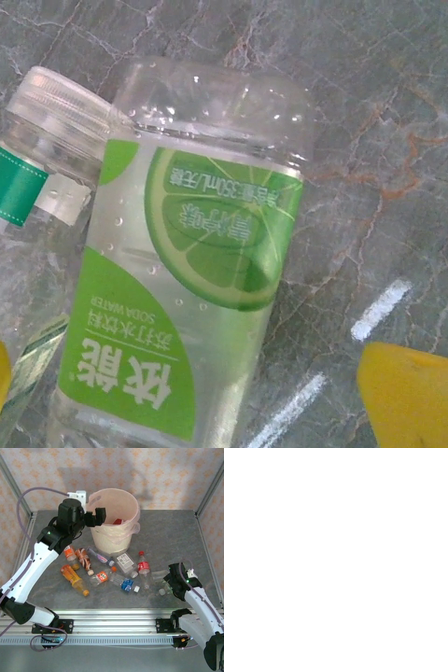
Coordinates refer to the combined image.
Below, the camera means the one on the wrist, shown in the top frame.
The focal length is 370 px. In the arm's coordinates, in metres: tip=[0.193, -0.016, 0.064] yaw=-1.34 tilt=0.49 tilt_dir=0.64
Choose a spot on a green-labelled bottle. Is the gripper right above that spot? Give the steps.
Green-labelled bottle: pixel (188, 309)
Spot straight below the gripper: (184, 358)
Offset right in the picture ≈ 0.002 m
Offset up in the picture ≈ 0.013 m
Picture right, in the arm's axes = (cos(yaw), sin(yaw)) = (cos(-1.34), sin(-1.34)) = (0.229, -0.973)
Picture up, in the arm's axes = (-sin(yaw), cos(yaw)) = (0.973, 0.229)
Move = offset right · picture right + offset up · picture up = 0.002 · (0.229, -0.973) + 0.013 · (0.973, 0.229) = (0.013, 0.001) m
Goal = tip + move = (0.193, -0.016) + (0.013, 0.001) = (0.206, -0.015) m
Length of the move = √(0.013² + 0.001²) = 0.013 m
Lined up (within 0.02 m)? 0.013 < 0.02, so yes
